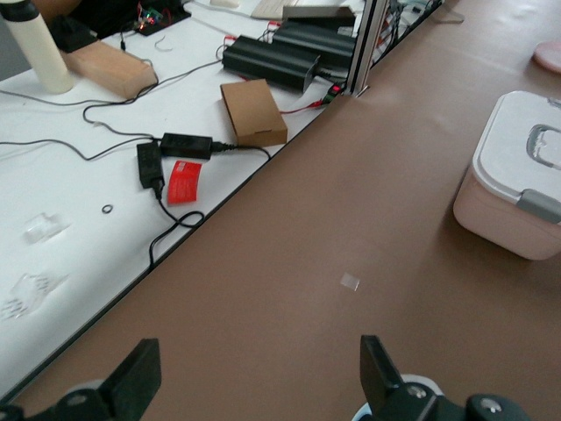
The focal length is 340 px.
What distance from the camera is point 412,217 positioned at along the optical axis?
687mm

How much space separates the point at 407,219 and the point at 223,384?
1.489ft

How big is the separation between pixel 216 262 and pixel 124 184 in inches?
10.50

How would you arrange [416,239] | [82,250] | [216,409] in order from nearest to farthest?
[216,409] < [82,250] < [416,239]

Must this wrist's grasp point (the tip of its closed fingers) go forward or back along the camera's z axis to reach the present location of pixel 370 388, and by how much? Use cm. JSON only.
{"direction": "back", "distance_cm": 3.4}

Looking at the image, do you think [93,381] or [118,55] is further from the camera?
[118,55]

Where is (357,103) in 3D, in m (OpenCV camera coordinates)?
(0.197, -0.294, 0.902)

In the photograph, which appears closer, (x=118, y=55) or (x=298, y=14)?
(x=118, y=55)

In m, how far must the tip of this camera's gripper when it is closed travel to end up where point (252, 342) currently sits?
0.379

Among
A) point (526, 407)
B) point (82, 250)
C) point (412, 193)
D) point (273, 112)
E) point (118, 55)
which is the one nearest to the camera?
point (526, 407)

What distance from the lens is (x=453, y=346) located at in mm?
537

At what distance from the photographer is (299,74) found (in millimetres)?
856

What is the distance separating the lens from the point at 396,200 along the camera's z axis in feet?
2.330

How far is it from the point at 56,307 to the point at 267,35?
958mm

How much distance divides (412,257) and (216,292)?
1.184 ft

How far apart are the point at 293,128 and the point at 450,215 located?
400 millimetres

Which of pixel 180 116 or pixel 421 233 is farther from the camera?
pixel 180 116

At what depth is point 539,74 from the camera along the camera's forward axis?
107.4 cm

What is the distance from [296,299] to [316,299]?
32 mm

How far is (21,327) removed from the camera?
505 mm

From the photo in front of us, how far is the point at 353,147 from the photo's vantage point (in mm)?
799

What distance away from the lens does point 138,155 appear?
0.700 m

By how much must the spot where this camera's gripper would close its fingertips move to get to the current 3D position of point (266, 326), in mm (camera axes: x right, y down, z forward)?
(-17, 114, 369)

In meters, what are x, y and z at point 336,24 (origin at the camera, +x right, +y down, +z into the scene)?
(0.160, -0.570, 1.017)

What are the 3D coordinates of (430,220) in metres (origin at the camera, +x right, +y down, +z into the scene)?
(0.298, 0.013, 0.685)

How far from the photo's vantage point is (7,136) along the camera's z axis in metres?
0.747

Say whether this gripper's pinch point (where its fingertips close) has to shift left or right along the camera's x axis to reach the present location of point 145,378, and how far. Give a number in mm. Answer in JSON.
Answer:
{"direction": "left", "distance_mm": 44}
